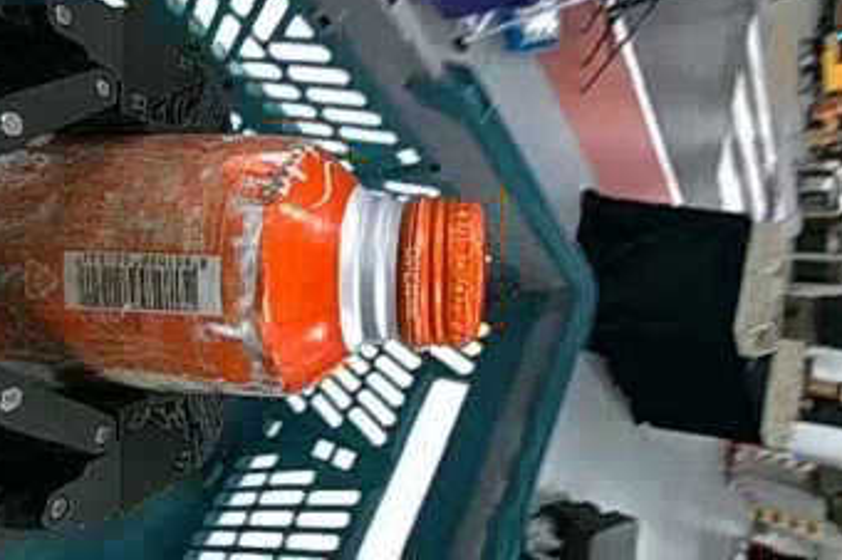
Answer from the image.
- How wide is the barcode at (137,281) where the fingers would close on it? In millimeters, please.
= 13
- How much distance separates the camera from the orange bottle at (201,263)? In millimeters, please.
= 118
